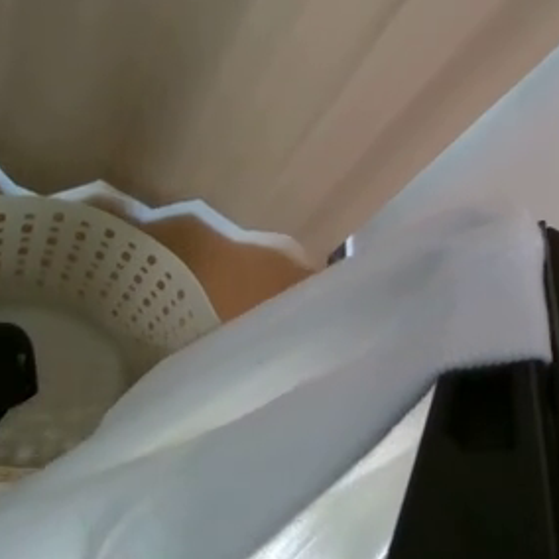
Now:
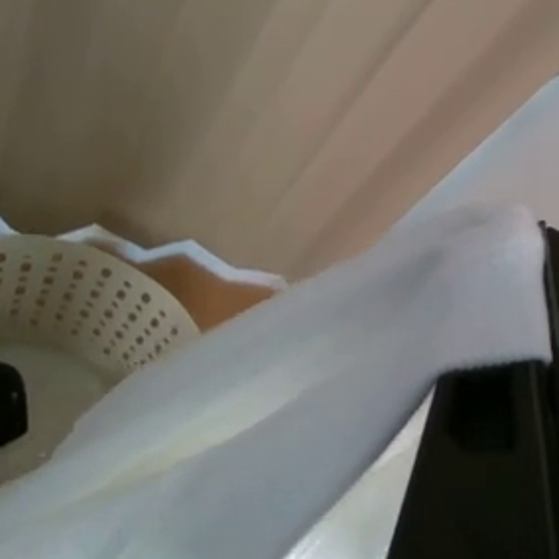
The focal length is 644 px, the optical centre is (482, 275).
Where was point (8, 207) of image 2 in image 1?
[10, 162]
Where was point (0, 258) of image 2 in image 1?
[0, 219]
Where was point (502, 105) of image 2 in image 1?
[519, 62]
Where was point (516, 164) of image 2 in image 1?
[533, 125]
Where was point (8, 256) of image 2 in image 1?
[8, 217]
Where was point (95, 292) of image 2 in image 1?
[100, 253]
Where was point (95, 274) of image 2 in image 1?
[98, 235]
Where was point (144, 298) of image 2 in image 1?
[150, 260]
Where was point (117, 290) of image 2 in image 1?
[121, 251]
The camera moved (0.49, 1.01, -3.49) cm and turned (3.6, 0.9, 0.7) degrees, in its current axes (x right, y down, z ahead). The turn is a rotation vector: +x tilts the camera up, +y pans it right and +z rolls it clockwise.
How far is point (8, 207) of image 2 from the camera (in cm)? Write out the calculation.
Match in image 1: (10, 162)
Lens distortion: too large to triangulate
Depth by eye ≈ 122.1 cm
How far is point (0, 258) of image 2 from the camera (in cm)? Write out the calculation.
Match in image 1: (0, 219)
Lens distortion: too large to triangulate
Depth by eye ≈ 94.7 cm
